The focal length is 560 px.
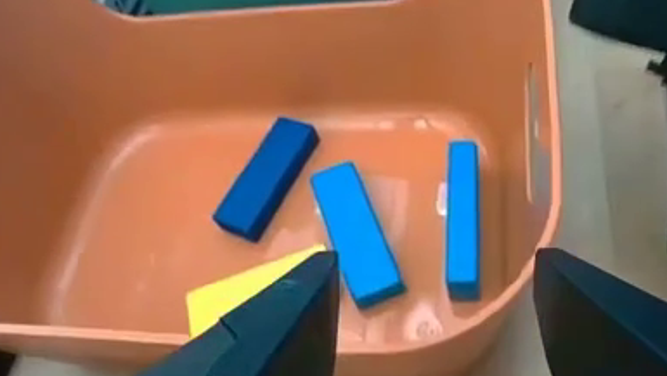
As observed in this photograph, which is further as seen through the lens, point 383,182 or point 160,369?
point 383,182

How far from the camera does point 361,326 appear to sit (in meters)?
0.264

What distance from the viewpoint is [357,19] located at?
27.9 centimetres

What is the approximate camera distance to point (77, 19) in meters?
0.305

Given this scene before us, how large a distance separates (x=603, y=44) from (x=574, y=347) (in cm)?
28.3

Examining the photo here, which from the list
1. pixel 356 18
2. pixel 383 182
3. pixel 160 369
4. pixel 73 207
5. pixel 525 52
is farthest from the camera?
pixel 73 207

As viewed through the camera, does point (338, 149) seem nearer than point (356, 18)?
No

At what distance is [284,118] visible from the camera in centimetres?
32.6

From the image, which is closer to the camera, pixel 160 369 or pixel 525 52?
pixel 160 369

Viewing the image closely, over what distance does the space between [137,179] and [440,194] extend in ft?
0.596

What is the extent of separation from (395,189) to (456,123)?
51 millimetres

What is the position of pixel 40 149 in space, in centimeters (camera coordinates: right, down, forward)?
(-15.8, -2.1, 32.0)

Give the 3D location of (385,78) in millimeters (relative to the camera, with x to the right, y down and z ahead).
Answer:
(29, -60, 305)

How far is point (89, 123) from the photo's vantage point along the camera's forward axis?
1.121 ft

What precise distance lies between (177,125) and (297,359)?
30.3 centimetres

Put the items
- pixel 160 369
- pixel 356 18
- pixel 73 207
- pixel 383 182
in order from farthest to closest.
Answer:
1. pixel 73 207
2. pixel 383 182
3. pixel 356 18
4. pixel 160 369

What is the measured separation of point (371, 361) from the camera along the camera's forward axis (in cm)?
16.1

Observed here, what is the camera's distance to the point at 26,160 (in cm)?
31.2

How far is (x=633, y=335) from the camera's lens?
6.8 centimetres

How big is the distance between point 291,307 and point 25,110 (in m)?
0.284

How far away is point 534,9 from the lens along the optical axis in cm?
19.3

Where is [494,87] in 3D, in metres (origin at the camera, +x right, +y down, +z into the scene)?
(0.078, -0.049, 0.265)

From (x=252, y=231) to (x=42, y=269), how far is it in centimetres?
11.8
